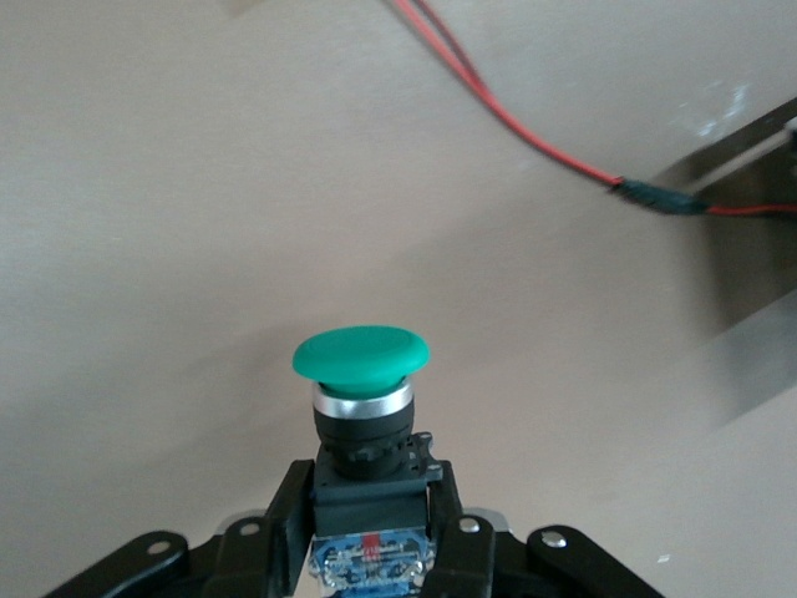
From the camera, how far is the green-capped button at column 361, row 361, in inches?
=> 5.2 inches or so.
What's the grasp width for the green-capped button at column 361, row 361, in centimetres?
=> My estimate is 3.8 centimetres.
